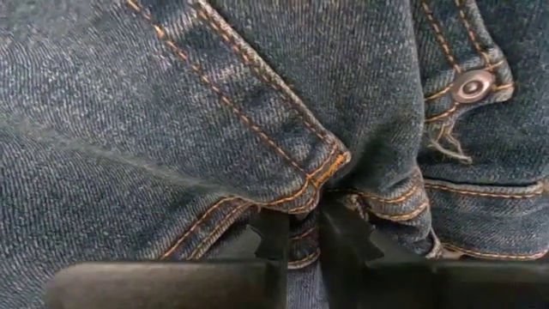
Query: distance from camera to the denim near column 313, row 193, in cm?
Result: Close to 8.4 cm.
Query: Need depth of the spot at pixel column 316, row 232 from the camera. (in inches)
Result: It's roughly 3.8 in from the lens.
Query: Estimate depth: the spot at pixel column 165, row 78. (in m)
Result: Approximately 0.068 m.
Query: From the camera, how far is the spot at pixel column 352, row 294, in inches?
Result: 2.7 in, roughly.
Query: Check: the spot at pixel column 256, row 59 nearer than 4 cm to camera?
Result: no
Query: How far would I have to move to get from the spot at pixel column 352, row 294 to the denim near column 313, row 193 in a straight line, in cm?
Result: ~2.9 cm
